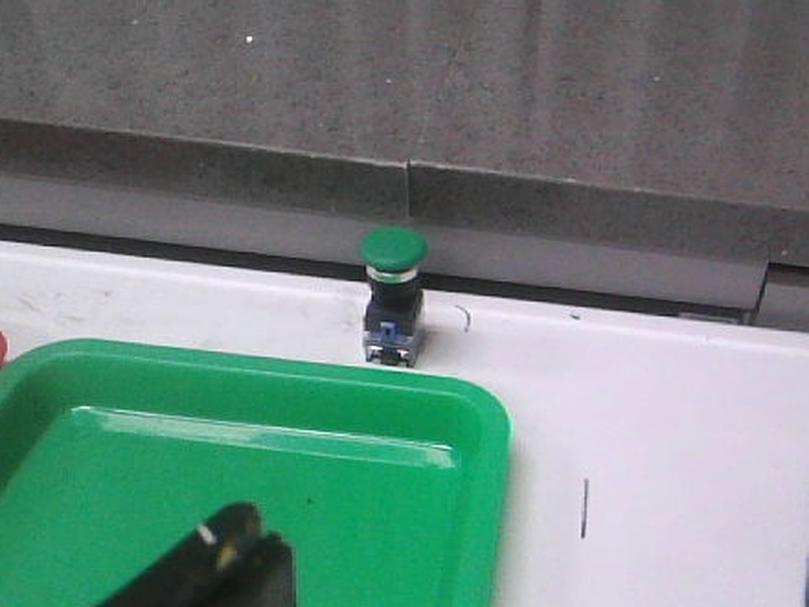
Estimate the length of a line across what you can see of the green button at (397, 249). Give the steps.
Real size ≈ 3.6 cm
Edges: (361, 249), (427, 249)
Apparent size = 427 - 361 = 66 px
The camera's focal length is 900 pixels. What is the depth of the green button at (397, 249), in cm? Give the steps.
Depth = focal length · real size / apparent size = 900 · 3.6 / 66 = 49.1 cm
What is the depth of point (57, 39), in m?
0.632
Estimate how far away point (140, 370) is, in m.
0.475
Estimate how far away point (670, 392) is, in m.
0.533
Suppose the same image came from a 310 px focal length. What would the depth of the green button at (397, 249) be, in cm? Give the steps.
Depth = focal length · real size / apparent size = 310 · 3.6 / 66 = 16.9 cm
